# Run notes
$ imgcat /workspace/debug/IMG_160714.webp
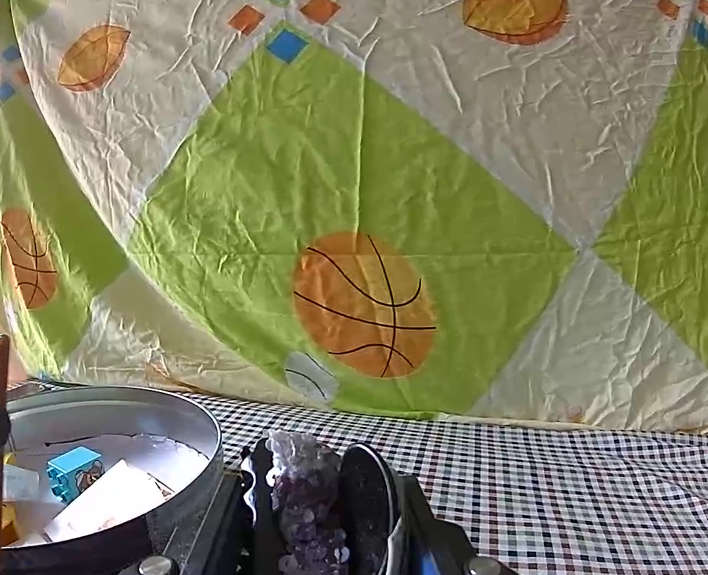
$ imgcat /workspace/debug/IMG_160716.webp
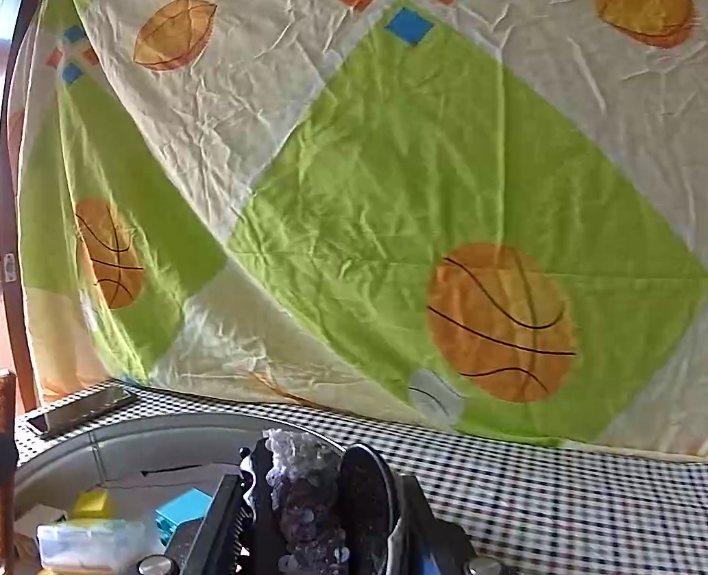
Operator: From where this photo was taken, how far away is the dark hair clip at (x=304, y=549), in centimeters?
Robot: 8.5 cm
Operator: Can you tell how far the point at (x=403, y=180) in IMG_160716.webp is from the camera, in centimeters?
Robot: 40.1 cm
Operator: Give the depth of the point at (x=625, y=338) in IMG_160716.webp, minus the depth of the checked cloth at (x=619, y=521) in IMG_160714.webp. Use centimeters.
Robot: 10.1 cm
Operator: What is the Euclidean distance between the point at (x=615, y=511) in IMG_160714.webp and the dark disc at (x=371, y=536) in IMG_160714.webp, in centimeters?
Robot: 31.3 cm
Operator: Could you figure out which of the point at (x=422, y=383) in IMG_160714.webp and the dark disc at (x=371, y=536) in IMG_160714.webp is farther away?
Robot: the point at (x=422, y=383) in IMG_160714.webp
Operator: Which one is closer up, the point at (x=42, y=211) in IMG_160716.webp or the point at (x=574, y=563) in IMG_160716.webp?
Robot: the point at (x=574, y=563) in IMG_160716.webp
